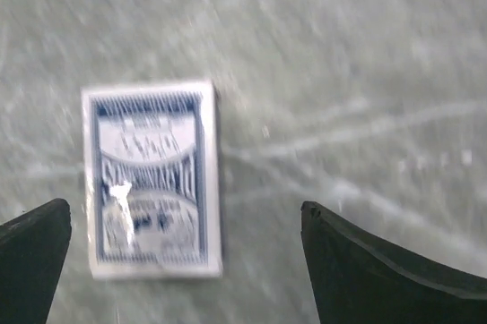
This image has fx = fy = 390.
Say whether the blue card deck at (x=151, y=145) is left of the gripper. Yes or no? yes
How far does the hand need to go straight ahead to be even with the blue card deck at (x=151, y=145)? 4.5 cm
